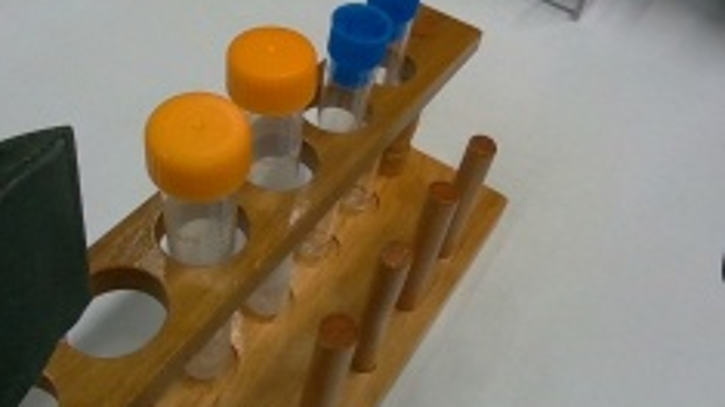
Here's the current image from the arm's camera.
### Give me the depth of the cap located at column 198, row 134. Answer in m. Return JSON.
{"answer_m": 0.132}

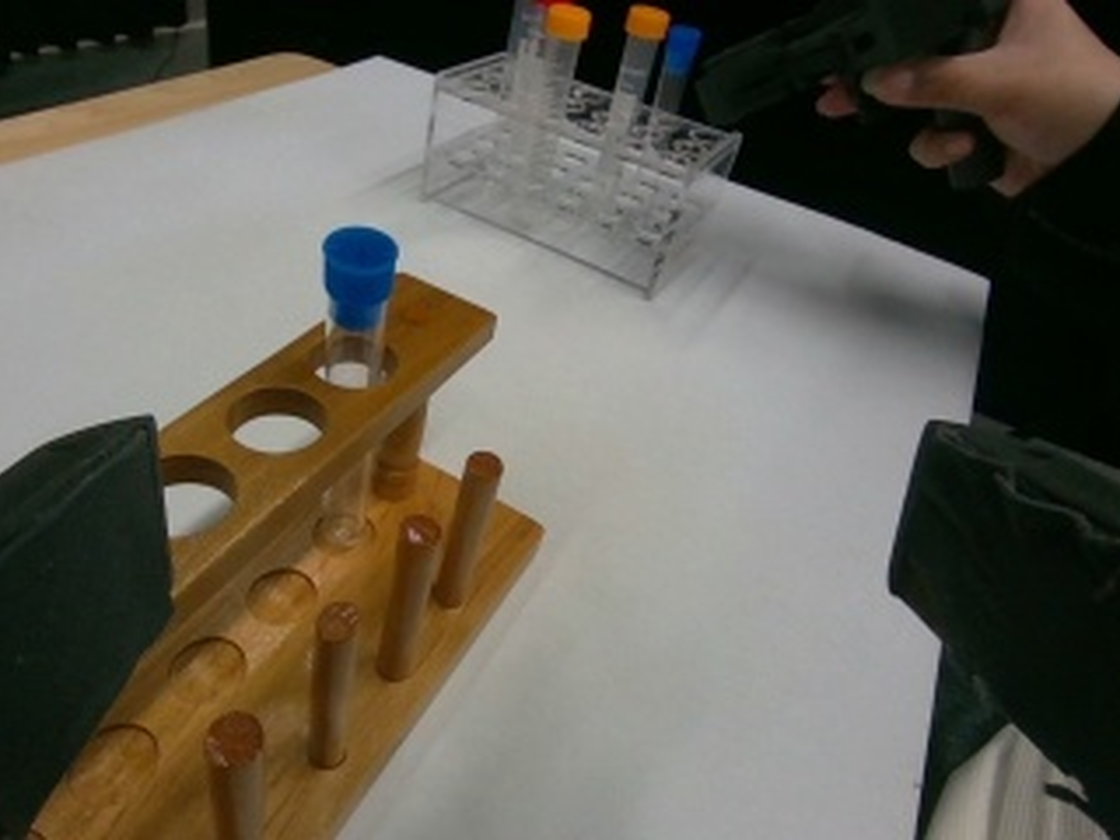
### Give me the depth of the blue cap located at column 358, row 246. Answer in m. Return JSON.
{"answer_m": 0.168}

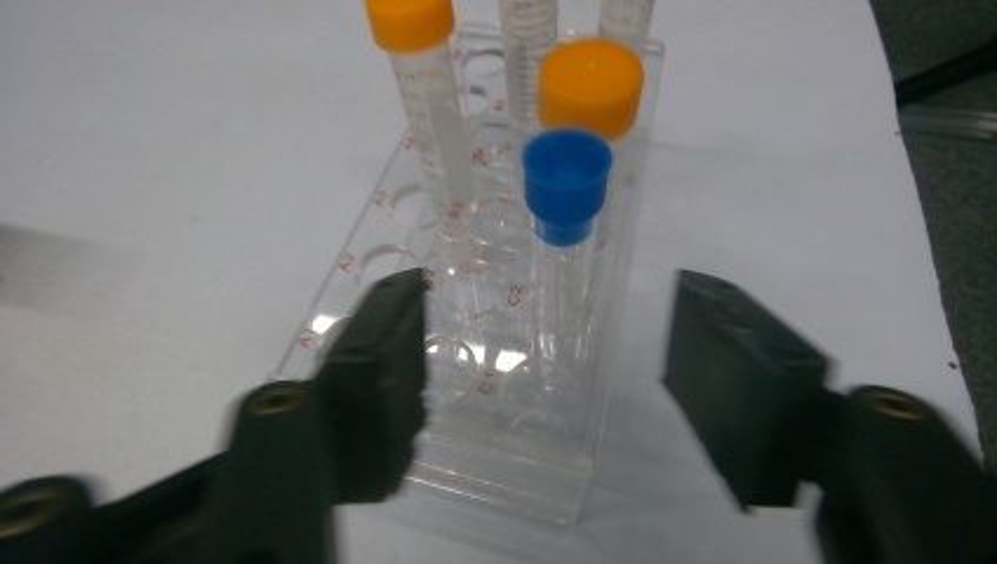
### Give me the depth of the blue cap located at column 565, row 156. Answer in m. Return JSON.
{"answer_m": 0.093}

